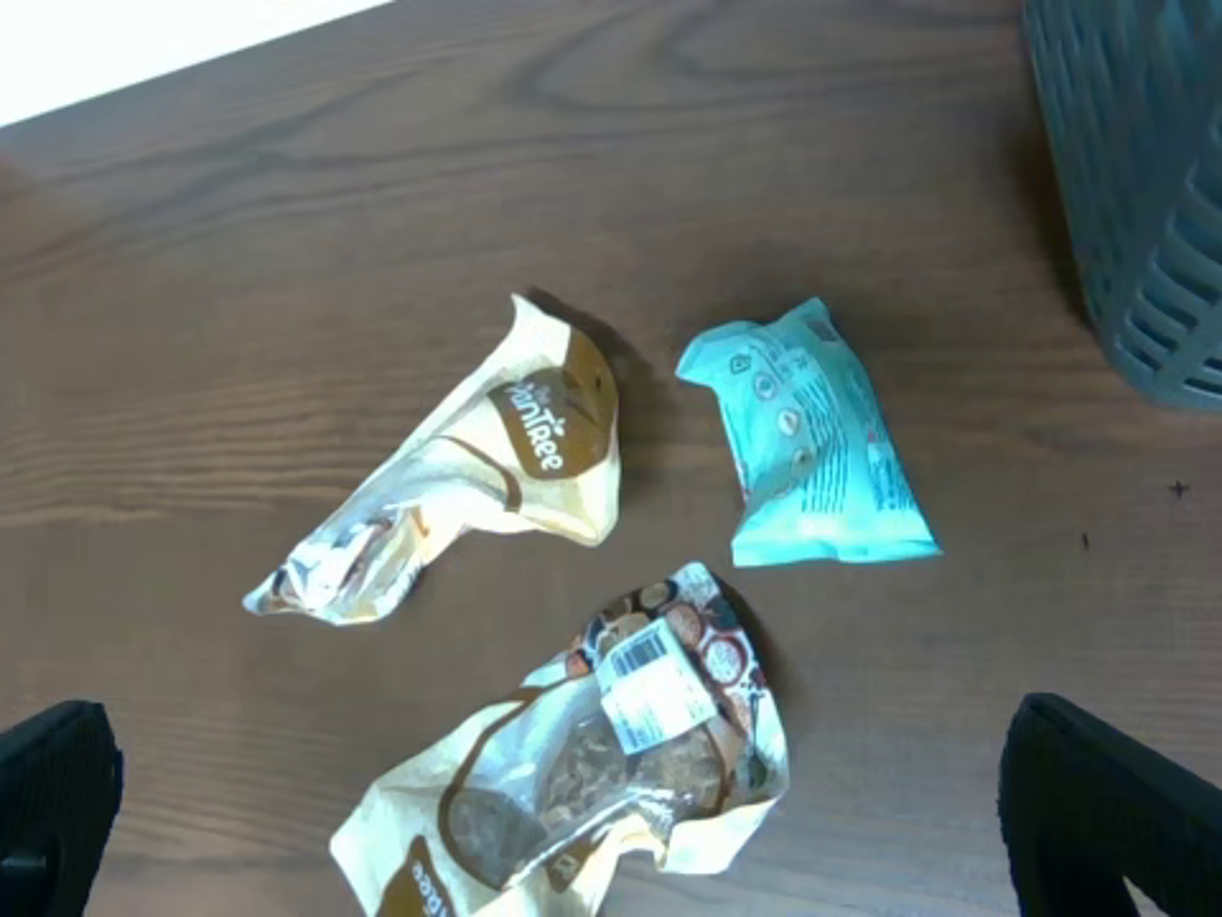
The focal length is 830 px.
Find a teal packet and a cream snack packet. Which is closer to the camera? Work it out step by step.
Teal packet: pixel (833, 508), depth: about 32.7 cm
Cream snack packet: pixel (505, 467), depth: about 37.3 cm
Depths: 32.7 < 37.3
Closer: teal packet
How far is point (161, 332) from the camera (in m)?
0.551
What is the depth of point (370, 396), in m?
0.472
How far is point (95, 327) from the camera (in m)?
0.578
